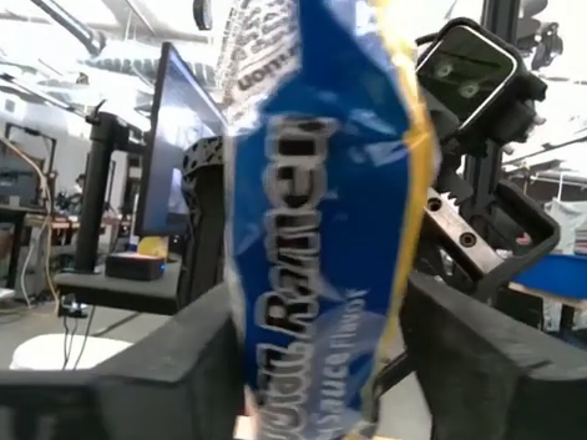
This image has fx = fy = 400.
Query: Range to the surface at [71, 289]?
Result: 92.9 cm, roughly.
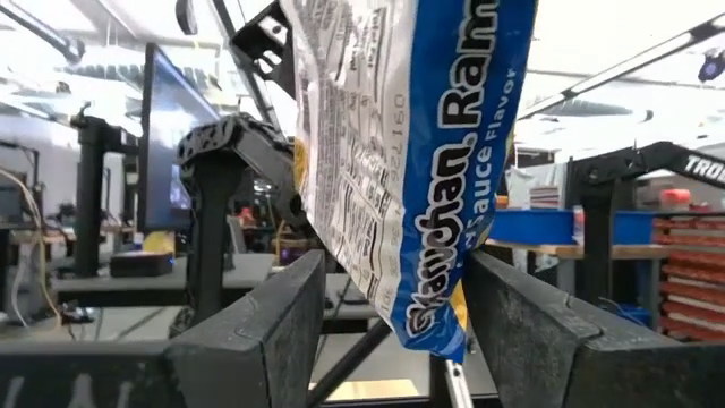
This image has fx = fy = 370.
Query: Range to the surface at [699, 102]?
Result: 427.9 cm, roughly.
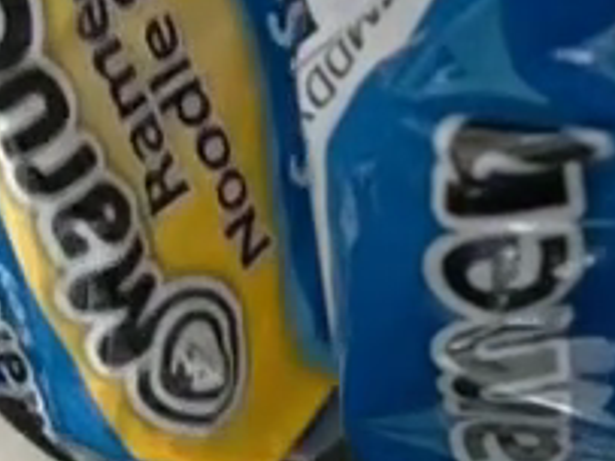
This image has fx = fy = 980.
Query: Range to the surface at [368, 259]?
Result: 6.3 cm, roughly.
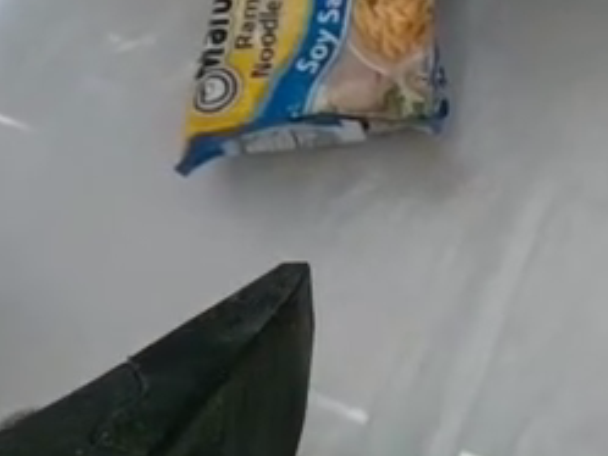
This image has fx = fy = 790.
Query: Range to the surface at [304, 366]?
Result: 10.3 cm, roughly.
